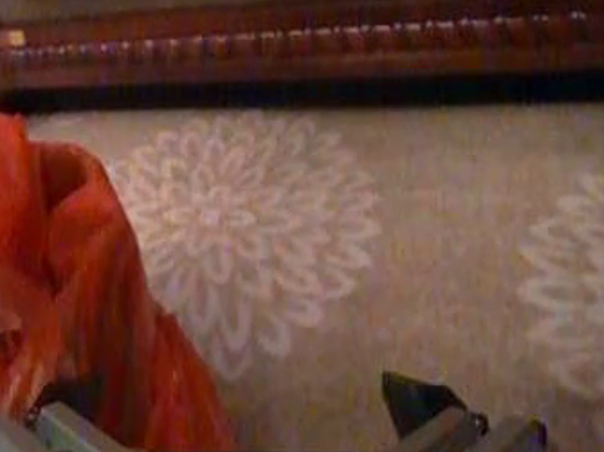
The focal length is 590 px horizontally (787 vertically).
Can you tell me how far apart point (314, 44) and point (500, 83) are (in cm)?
29.9

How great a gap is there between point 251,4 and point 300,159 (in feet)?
0.60

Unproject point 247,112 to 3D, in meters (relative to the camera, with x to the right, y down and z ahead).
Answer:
(-0.092, -0.141, 0.968)

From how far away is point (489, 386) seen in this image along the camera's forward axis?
1.952ft

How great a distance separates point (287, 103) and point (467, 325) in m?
0.45

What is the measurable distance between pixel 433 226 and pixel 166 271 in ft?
1.09

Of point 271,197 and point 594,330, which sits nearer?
point 594,330

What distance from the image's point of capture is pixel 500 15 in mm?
769

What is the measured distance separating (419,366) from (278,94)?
491 millimetres

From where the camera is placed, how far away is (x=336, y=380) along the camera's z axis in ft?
2.01

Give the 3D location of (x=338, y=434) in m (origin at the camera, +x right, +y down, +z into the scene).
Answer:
(0.031, 0.147, 0.570)

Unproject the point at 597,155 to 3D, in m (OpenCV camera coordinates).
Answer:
(0.365, -0.068, 0.799)

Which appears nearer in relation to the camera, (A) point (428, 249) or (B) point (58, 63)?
(A) point (428, 249)

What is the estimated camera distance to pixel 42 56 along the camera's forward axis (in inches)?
35.65

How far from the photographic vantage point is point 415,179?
2.651ft

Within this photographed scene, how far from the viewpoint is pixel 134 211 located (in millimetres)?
826

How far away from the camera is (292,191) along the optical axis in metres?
0.82

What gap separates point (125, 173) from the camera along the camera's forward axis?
887 millimetres

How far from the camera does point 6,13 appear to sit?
897 mm

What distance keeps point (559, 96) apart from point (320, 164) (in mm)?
347

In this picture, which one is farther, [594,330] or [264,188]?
[264,188]
